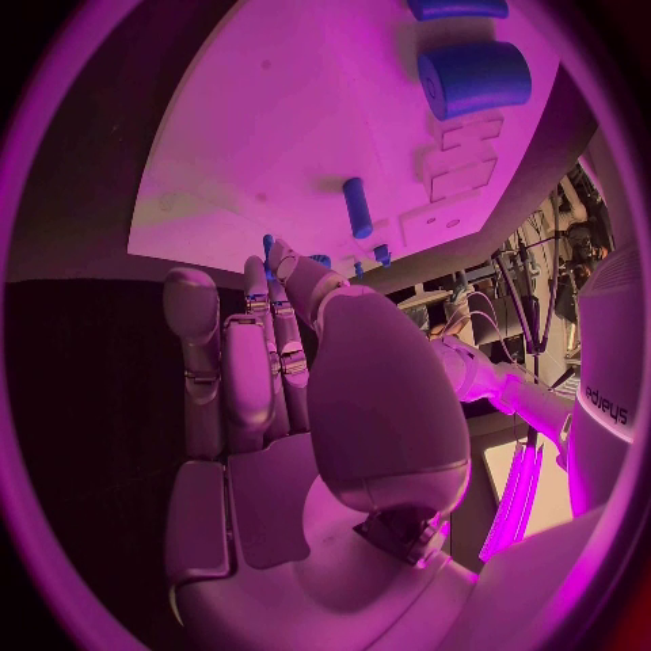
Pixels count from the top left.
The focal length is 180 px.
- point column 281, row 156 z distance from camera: 10.7 cm
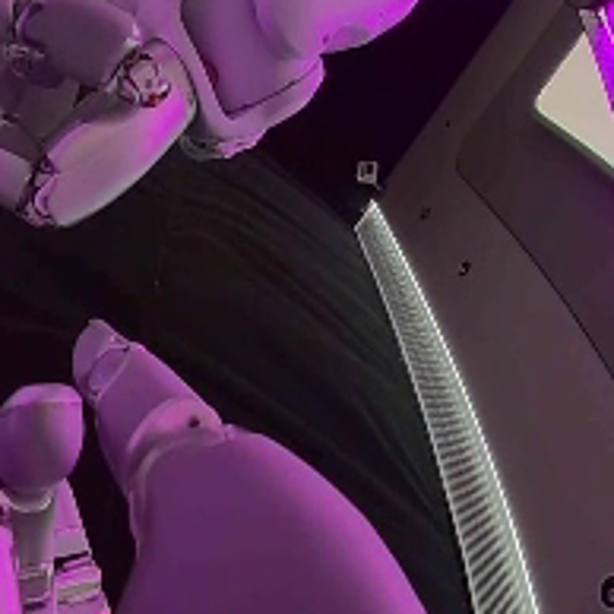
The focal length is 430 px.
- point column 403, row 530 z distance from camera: 151.7 cm
